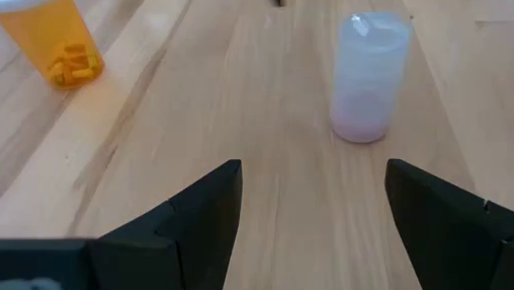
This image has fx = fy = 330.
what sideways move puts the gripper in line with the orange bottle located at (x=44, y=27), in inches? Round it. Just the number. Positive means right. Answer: -6
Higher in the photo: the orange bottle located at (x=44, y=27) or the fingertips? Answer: the orange bottle located at (x=44, y=27)
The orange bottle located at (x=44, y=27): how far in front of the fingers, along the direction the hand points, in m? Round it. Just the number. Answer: 0.10
